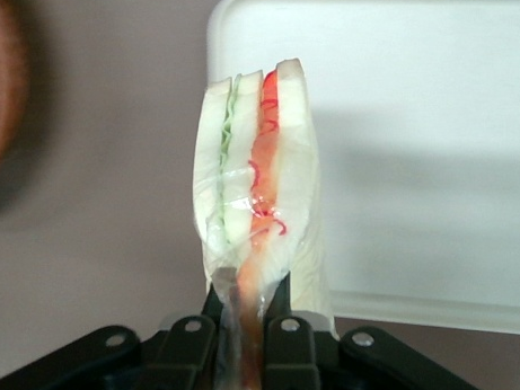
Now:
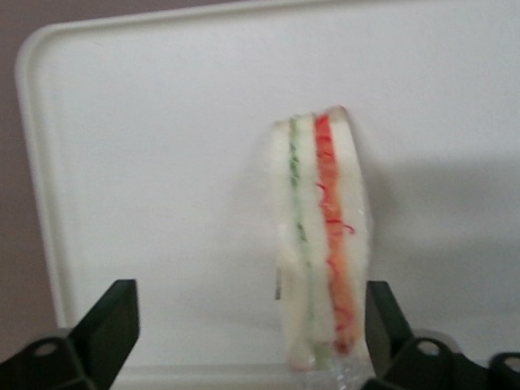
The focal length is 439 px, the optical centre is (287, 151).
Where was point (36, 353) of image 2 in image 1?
on the gripper
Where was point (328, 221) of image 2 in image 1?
moved
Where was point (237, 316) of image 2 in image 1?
[365, 251]
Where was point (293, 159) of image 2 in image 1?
moved
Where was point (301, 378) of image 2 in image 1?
[412, 308]
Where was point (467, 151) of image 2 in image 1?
out of view
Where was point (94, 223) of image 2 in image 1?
hidden
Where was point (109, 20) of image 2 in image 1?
out of view
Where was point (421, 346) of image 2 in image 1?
on the gripper
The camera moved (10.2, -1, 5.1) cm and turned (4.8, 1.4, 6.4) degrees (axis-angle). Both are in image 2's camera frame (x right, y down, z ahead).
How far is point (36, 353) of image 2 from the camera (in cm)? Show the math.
Same point in image 1: it moves with the camera, so can't triangulate
Depth: about 10.5 cm
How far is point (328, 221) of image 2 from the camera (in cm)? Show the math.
Same point in image 1: it moved, so can't triangulate
Depth: about 27.8 cm
